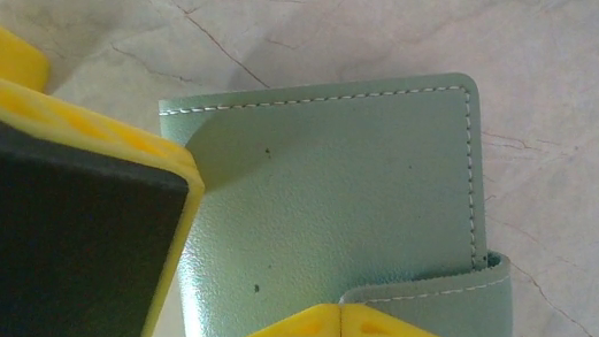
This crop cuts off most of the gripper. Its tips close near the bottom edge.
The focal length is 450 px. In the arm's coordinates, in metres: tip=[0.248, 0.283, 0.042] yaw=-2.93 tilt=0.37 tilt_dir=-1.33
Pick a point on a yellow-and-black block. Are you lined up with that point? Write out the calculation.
Yellow-and-black block: at (74, 249)
Spot straight below the gripper: (340, 306)
Error right in the image ≈ -0.031 m
Error up in the image ≈ 0.029 m
Image right, in the arm's axes = (cos(yaw), sin(yaw)) = (cos(-2.93), sin(-2.93)) = (-0.978, -0.210)
Image up, in the arm's axes = (-sin(yaw), cos(yaw)) = (0.210, -0.978)
Move = error right * image right + error up * image up = -0.031 * (-0.978, -0.210) + 0.029 * (0.210, -0.978) = (0.036, -0.022) m
Goal = tip + move = (0.248, 0.283) + (0.036, -0.022) = (0.284, 0.261) m
Length of the move = sqrt(0.036^2 + (-0.022)^2) = 0.042 m
Lined up (within 0.02 m)? 0.042 >= 0.02, so no
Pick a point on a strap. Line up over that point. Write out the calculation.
Strap: at (430, 300)
Spot straight below the gripper: (340, 306)
Error right in the image ≈ 0.020 m
Error up in the image ≈ 0.003 m
Image right, in the arm's axes = (cos(yaw), sin(yaw)) = (cos(-2.93), sin(-2.93)) = (-0.978, -0.210)
Image up, in the arm's axes = (-sin(yaw), cos(yaw)) = (0.210, -0.978)
Move = error right * image right + error up * image up = 0.020 * (-0.978, -0.210) + 0.003 * (0.210, -0.978) = (-0.019, -0.007) m
Goal = tip + move = (0.248, 0.283) + (-0.019, -0.007) = (0.229, 0.276) m
Length of the move = sqrt((-0.019)^2 + (-0.007)^2) = 0.02025 m
Lined up already (within 0.02 m)? 0.02025 >= 0.02, so no
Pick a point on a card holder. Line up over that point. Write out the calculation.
Card holder: at (338, 180)
Spot straight below the gripper: (340, 306)
Error right in the image ≈ -0.001 m
Error up in the image ≈ 0.030 m
Image right, in the arm's axes = (cos(yaw), sin(yaw)) = (cos(-2.93), sin(-2.93)) = (-0.978, -0.210)
Image up, in the arm's axes = (-sin(yaw), cos(yaw)) = (0.210, -0.978)
Move = error right * image right + error up * image up = -0.001 * (-0.978, -0.210) + 0.030 * (0.210, -0.978) = (0.007, -0.029) m
Goal = tip + move = (0.248, 0.283) + (0.007, -0.029) = (0.255, 0.254) m
Length of the move = sqrt(0.007^2 + (-0.029)^2) = 0.030 m
Lined up already (within 0.02 m)? 0.030 >= 0.02, so no
